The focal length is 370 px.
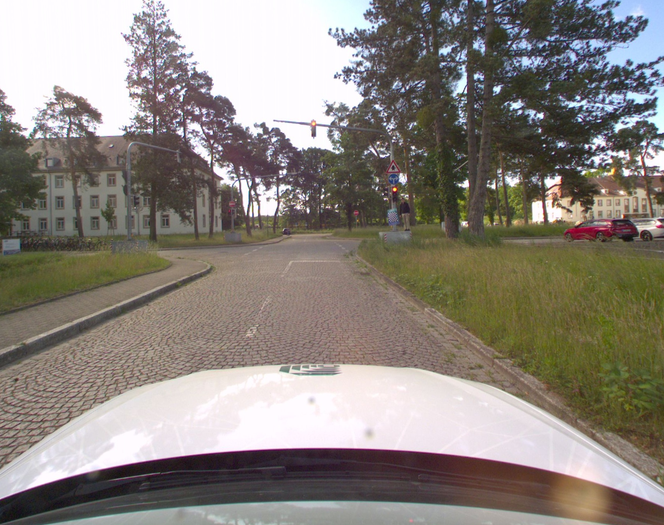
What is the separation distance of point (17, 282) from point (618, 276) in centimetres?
1250

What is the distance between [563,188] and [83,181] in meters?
59.6

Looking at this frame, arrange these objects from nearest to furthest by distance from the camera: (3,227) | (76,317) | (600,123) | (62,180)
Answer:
(76,317)
(600,123)
(3,227)
(62,180)

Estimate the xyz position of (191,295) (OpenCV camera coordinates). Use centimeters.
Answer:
(-344, 78, 882)

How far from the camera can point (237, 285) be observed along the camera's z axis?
9971mm

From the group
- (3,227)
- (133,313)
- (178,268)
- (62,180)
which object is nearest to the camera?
(133,313)

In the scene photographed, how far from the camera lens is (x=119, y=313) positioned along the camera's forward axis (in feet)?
24.1

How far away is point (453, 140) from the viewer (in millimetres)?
23305

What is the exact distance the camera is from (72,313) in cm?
670

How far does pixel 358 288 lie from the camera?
9590 millimetres

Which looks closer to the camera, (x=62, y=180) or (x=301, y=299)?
(x=301, y=299)

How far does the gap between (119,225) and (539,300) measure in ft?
214

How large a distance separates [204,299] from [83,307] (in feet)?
7.65

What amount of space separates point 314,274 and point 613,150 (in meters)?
17.0

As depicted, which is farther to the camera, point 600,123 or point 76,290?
point 600,123

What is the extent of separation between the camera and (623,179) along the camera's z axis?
263 ft

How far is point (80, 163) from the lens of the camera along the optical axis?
48.8 m

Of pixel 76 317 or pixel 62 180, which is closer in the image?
pixel 76 317

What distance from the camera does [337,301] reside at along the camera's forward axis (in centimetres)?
775

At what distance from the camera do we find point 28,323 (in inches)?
232

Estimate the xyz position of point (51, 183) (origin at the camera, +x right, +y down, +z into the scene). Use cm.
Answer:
(-4640, -1268, 5658)

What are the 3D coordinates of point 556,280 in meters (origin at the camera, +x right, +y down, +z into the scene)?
(3.00, 0.22, 5.29)

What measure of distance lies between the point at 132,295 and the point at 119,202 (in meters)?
58.7
